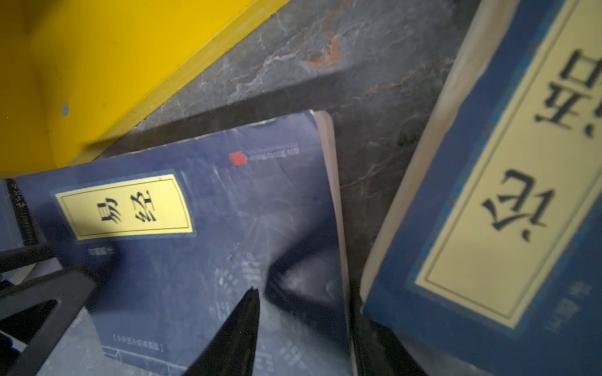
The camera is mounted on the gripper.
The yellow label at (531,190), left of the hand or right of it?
Right.
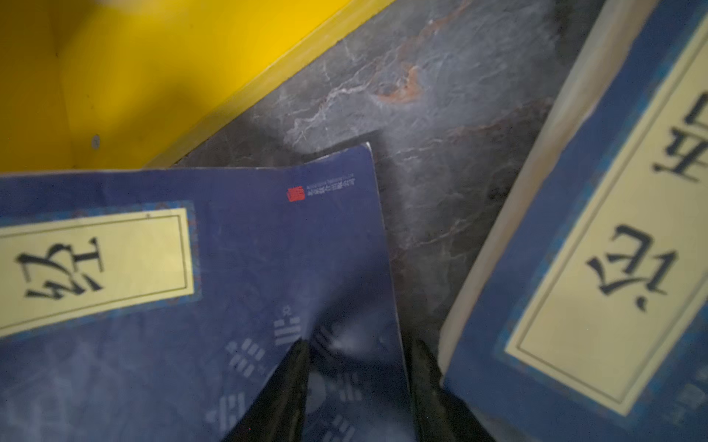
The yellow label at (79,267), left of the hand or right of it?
Left.
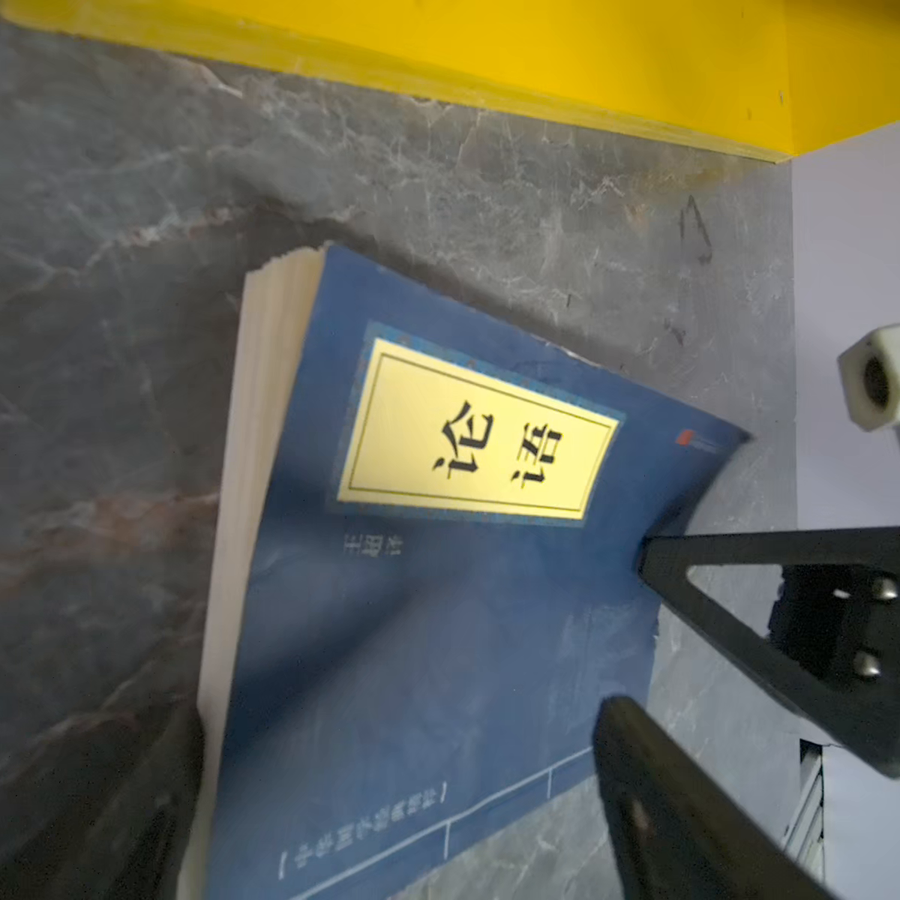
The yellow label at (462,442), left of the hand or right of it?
Right.
